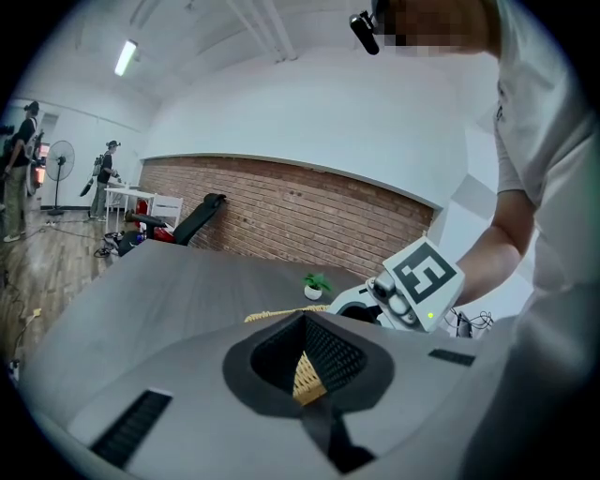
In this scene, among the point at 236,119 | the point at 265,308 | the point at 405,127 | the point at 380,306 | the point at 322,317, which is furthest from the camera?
the point at 236,119

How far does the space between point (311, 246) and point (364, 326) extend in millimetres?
1104

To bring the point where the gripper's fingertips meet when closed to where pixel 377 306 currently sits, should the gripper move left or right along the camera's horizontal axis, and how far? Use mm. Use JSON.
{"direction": "right", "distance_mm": 93}

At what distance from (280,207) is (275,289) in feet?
2.898

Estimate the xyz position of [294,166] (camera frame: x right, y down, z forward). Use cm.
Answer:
(-5.9, -66.1, 117.2)

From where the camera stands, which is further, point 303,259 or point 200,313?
point 303,259

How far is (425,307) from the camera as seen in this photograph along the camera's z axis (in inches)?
4.24

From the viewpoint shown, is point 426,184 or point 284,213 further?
point 284,213

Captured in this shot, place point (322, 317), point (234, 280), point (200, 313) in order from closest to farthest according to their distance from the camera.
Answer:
point (322, 317) < point (200, 313) < point (234, 280)

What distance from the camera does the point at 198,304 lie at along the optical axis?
11.37 inches

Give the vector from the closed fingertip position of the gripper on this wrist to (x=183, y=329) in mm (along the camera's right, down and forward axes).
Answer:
(-244, 125, 95)

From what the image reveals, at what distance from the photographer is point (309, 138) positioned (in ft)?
3.198

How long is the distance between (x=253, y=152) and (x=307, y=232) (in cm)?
86.9

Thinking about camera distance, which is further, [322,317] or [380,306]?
[380,306]

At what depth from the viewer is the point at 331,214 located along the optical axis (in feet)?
3.667

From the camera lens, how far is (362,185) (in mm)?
1031

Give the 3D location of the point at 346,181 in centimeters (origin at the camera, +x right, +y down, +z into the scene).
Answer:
(36.2, -47.8, 106.4)

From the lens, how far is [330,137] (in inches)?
36.69

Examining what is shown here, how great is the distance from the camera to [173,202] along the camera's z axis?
1356mm

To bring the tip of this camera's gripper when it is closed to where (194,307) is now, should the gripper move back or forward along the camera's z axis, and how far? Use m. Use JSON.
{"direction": "forward", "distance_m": 0.163}

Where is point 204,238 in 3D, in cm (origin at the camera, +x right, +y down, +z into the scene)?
(-118.3, -2.4, 153.7)

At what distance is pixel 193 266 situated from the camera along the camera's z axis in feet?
1.413

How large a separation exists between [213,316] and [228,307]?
0.174 feet

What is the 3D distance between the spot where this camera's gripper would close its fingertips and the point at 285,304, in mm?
353

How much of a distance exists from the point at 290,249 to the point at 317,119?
113.5 centimetres

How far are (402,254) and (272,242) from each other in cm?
119.5

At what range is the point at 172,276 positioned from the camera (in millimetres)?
333
